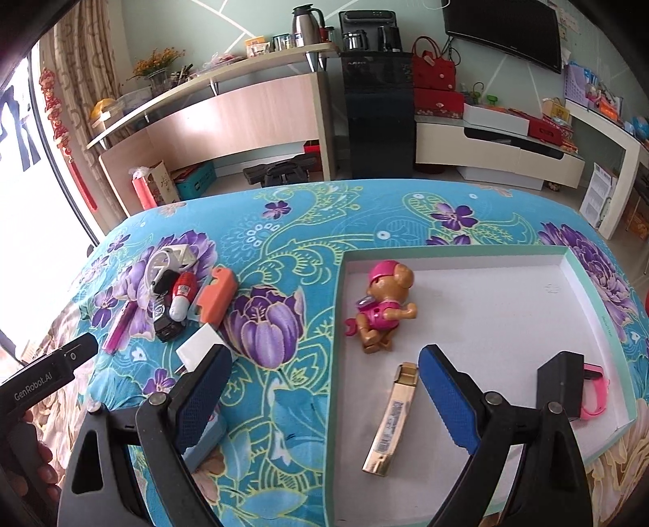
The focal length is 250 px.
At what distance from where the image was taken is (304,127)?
46.34 inches

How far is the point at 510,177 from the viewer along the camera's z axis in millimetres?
1084

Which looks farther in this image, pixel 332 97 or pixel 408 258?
pixel 332 97

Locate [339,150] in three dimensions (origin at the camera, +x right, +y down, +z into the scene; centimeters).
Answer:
(9.8, -76.6, 134.5)

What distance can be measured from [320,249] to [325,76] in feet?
3.74

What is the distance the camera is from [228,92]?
1.01 m

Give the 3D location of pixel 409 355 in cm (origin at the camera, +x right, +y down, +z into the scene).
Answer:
(6.9, 6.1, 18.2)

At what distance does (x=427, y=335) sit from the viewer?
7.54 inches

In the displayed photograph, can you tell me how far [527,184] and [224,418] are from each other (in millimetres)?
1787

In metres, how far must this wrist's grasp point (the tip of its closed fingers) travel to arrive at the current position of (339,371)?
0.06

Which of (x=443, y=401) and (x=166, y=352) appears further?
(x=166, y=352)

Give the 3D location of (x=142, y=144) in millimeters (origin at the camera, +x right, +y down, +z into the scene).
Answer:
(-1162, -862, 1104)

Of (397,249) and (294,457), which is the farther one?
(397,249)

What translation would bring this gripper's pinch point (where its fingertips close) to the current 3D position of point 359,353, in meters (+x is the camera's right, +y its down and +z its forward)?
(0.028, 0.023, 0.062)

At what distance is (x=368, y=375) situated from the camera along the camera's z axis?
0.18 m

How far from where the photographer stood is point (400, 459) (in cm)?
13.0

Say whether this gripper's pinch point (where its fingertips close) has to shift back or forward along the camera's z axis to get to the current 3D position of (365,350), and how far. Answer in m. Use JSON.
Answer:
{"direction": "forward", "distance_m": 0.057}

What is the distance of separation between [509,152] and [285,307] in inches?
57.43

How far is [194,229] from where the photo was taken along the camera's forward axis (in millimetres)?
354

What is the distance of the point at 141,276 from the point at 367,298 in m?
0.32

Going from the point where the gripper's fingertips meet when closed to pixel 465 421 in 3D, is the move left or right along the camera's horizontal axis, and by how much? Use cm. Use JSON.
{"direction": "right", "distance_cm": 4.7}

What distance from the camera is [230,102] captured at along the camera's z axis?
105.5cm

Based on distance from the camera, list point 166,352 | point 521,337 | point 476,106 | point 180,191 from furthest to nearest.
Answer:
point 180,191, point 476,106, point 166,352, point 521,337

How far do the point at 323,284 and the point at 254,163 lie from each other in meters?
1.56

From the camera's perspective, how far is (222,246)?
31.2cm

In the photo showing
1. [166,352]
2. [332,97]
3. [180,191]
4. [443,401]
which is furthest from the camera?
[180,191]

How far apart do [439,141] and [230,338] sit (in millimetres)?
1273
